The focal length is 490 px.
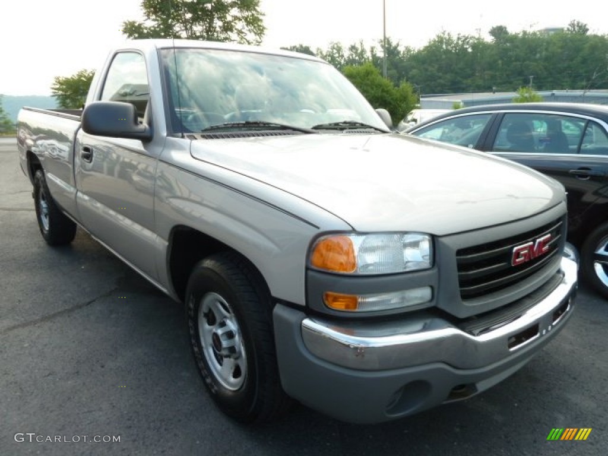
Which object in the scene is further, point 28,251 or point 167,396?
point 28,251

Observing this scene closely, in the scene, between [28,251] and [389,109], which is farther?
[389,109]

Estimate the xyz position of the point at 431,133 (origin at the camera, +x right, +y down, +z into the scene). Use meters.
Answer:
(1.40, -1.04, 5.43)

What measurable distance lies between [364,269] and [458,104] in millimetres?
25956

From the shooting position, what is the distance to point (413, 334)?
175 centimetres

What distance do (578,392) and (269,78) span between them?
8.42 ft

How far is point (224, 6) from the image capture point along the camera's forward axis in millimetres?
28219

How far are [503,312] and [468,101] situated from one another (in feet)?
156

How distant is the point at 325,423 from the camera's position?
240 cm

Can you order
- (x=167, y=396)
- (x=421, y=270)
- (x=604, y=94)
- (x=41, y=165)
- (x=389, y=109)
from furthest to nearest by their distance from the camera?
(x=604, y=94) → (x=389, y=109) → (x=41, y=165) → (x=167, y=396) → (x=421, y=270)

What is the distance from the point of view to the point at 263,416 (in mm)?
2164

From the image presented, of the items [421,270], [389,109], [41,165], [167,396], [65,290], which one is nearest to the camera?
[421,270]

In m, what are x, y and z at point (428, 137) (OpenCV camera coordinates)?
(1.37, -1.00, 5.42)

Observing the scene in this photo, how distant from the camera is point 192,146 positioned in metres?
2.54

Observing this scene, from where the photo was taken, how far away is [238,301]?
81.3 inches

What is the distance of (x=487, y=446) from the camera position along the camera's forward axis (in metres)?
2.22

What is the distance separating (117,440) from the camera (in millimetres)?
2266

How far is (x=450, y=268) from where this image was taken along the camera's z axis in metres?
1.82

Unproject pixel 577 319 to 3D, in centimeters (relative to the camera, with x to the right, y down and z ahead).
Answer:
(199, 66, 359)

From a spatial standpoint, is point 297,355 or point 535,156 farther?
point 535,156

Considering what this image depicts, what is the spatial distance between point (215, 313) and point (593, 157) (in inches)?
131

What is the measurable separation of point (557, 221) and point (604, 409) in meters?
0.99

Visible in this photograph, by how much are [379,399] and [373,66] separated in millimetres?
22102
